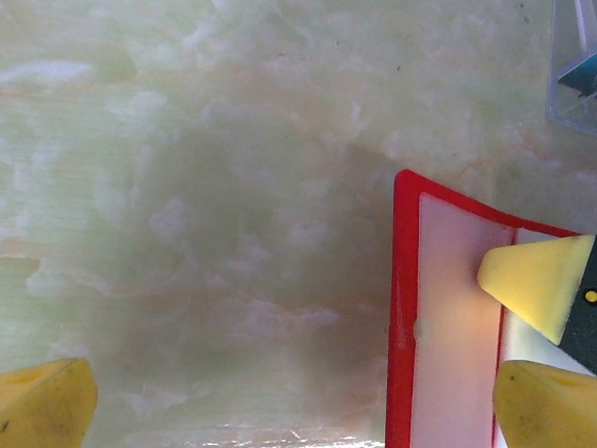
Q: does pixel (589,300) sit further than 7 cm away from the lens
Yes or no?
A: Yes.
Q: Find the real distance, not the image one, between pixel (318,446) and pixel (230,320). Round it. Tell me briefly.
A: Straight-line distance, pixel (318,446) to pixel (230,320): 6 cm.
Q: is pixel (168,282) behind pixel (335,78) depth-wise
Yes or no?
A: No.
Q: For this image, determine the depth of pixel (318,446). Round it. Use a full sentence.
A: The estimated depth of pixel (318,446) from the camera is 14 cm.
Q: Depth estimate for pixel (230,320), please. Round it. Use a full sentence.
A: Relative to the camera, pixel (230,320) sits at a depth of 14 cm.
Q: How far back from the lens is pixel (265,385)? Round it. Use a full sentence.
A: Seen from the camera, pixel (265,385) lies at a depth of 14 cm.
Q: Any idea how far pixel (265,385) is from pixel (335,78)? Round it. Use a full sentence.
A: Pixel (265,385) and pixel (335,78) sit about 12 cm from each other.
